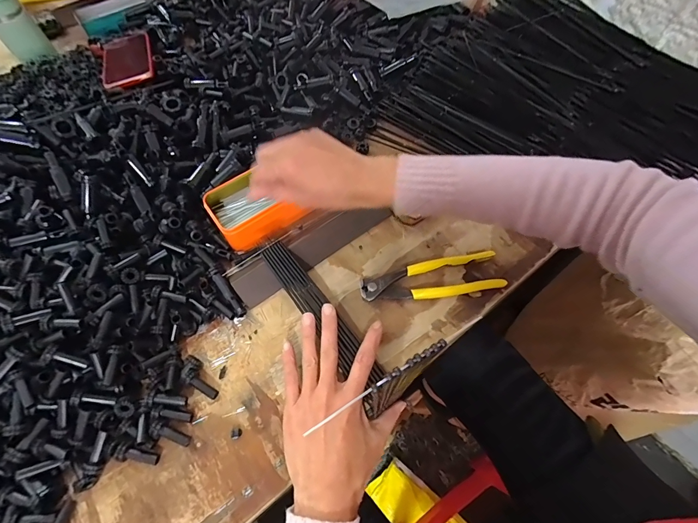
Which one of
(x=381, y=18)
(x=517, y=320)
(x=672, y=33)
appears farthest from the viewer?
(x=517, y=320)

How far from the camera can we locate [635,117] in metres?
0.477

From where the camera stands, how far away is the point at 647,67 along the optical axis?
18.67 inches

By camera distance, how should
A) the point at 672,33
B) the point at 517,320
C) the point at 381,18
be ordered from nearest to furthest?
the point at 672,33 < the point at 381,18 < the point at 517,320

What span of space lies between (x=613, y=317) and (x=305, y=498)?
57.5 centimetres

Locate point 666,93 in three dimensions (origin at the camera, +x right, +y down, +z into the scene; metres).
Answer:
(0.418, -0.221, 0.463)

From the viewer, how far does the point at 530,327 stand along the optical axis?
2.651 ft

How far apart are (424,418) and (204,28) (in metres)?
1.055

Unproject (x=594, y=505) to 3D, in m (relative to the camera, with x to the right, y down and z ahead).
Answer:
(0.266, 0.265, 0.381)

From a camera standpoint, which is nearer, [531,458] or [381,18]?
[531,458]

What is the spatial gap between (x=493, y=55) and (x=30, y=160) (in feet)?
2.140

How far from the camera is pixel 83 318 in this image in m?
0.356

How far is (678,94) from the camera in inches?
18.19

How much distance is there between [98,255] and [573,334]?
80.8 centimetres

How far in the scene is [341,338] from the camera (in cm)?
38.1

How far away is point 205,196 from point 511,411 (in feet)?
1.499

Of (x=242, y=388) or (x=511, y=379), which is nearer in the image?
(x=242, y=388)

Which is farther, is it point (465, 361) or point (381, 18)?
point (381, 18)

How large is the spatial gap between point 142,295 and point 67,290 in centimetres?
6.6

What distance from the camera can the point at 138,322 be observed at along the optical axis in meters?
0.377

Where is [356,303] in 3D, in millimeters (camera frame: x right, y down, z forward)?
(9, 49, 416)

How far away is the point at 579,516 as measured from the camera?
382 millimetres

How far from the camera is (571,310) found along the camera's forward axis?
0.718 metres
